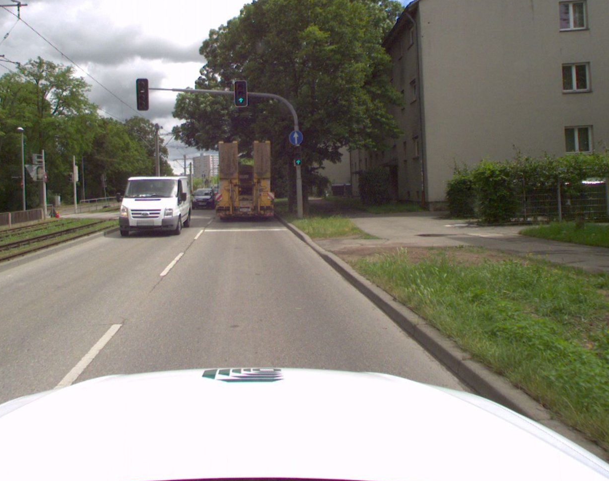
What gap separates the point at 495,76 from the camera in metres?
22.4

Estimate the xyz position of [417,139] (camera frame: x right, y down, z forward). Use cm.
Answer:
(547, -507, 2475)

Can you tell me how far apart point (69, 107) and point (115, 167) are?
2770 centimetres

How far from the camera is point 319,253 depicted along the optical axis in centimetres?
1109

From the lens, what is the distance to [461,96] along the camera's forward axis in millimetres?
22457

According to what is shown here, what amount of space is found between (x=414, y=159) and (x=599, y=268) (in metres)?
17.4

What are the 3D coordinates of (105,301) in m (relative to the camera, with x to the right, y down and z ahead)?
(-2.79, 0.84, 6.52)

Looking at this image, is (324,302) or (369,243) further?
(369,243)

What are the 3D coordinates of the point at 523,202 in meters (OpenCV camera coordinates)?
(6.96, -1.31, 16.86)

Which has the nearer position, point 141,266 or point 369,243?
point 141,266

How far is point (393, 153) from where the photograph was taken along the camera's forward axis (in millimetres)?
30213

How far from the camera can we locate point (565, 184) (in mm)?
16703

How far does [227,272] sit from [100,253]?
4.21m

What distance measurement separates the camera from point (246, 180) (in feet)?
102

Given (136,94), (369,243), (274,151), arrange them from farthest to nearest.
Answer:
(274,151) > (136,94) > (369,243)

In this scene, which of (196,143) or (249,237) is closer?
(249,237)

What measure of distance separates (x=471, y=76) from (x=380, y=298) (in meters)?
19.0

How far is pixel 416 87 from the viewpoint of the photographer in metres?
24.7

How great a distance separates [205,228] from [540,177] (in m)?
11.3

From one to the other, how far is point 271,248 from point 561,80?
17.6 metres

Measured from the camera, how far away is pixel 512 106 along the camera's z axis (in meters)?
22.6

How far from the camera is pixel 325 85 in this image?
1979cm

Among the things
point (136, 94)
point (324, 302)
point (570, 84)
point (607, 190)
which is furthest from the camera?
point (570, 84)
